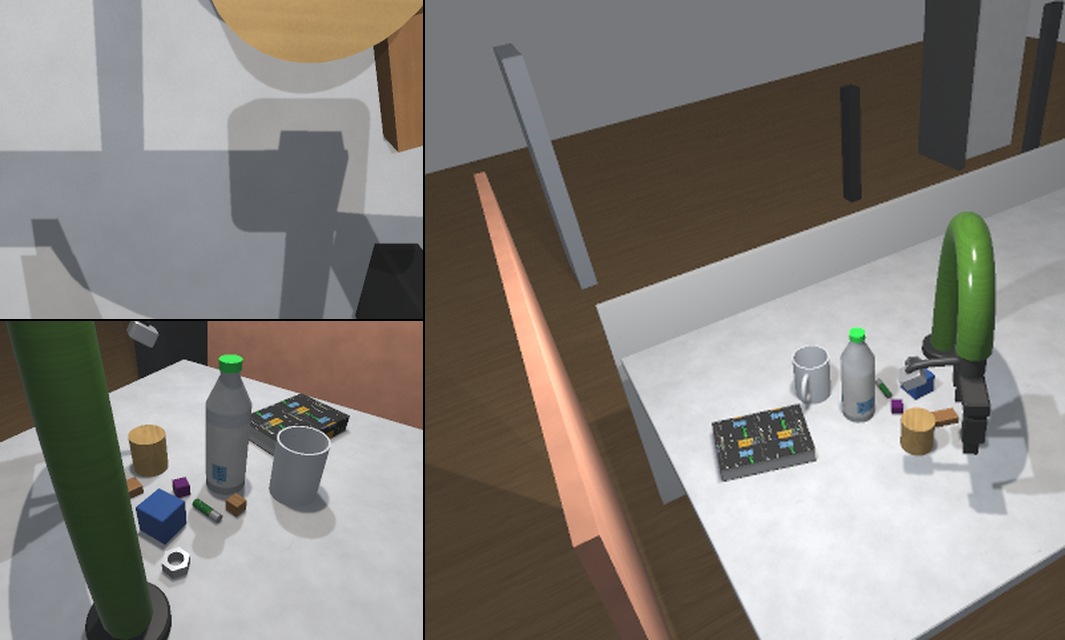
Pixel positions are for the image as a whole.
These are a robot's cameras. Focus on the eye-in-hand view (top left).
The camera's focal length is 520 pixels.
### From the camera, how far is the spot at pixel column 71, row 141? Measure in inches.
It's 8.4 inches away.

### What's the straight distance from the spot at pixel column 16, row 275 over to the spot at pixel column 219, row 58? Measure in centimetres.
That's roughly 14.1 centimetres.

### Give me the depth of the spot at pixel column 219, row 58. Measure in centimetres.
The camera is 20.6 centimetres from the spot at pixel column 219, row 58.

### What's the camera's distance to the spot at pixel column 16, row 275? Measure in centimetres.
Close to 24.3 centimetres.

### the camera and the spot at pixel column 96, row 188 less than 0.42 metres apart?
yes

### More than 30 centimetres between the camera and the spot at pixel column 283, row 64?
no

